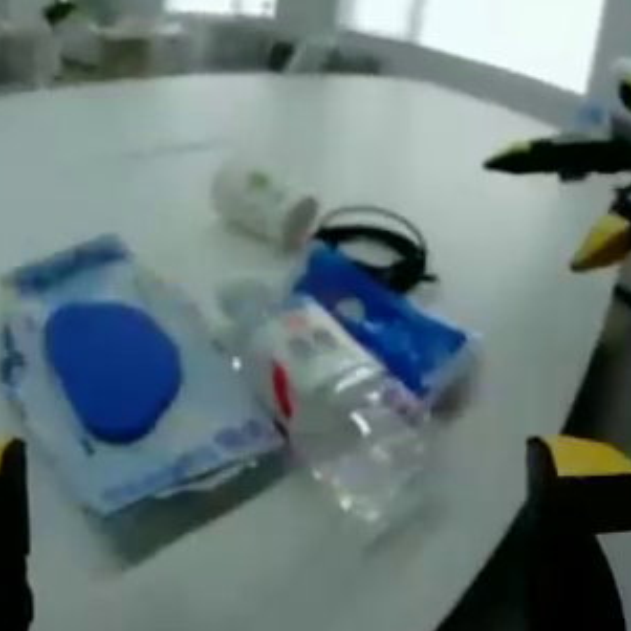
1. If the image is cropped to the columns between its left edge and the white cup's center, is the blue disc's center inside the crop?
yes
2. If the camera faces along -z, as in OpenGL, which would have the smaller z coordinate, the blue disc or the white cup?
the white cup
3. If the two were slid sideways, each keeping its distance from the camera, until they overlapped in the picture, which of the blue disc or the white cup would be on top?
the blue disc
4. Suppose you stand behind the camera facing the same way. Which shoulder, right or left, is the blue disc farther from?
right
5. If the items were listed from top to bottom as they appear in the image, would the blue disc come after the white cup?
yes
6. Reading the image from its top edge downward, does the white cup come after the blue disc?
no
